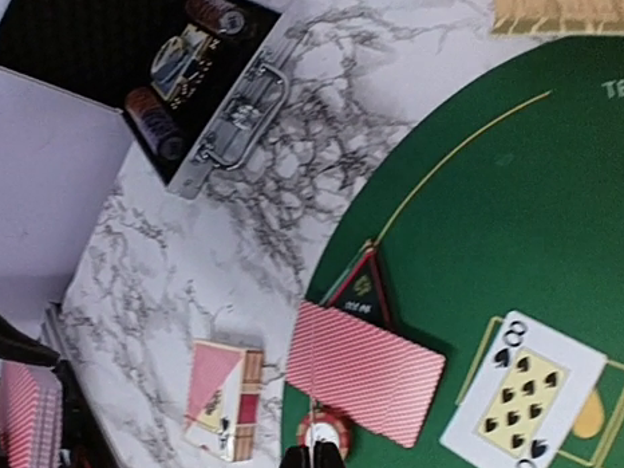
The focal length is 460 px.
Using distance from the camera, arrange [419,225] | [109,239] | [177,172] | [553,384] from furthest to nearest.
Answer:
[109,239]
[177,172]
[419,225]
[553,384]

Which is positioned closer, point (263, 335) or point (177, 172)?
point (263, 335)

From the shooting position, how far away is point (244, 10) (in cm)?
44.2

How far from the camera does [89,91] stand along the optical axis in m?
0.509

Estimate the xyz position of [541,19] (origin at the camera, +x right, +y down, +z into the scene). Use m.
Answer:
(0.141, -0.131, 0.238)

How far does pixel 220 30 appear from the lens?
0.453m

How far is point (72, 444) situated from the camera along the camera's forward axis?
18.90 inches

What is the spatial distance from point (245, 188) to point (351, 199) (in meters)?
0.116

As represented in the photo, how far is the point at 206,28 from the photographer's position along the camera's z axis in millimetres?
481

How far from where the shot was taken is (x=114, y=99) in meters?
0.540

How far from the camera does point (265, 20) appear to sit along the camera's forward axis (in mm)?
415

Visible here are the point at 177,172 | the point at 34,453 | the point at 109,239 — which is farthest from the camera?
the point at 109,239

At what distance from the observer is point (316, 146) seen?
368 mm

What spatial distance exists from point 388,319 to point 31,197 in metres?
0.527

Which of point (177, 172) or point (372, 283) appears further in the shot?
point (177, 172)

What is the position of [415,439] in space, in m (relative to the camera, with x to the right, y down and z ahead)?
(0.063, 0.124, 0.257)

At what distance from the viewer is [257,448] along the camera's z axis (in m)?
0.330

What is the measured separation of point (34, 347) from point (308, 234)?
0.693 ft

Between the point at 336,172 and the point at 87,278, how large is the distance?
40.5 centimetres

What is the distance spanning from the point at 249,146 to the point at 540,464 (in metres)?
0.339

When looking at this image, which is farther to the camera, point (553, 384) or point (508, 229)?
point (508, 229)

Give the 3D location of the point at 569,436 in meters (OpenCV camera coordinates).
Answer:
(0.137, 0.108, 0.204)

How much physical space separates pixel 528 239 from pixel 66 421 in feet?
1.774
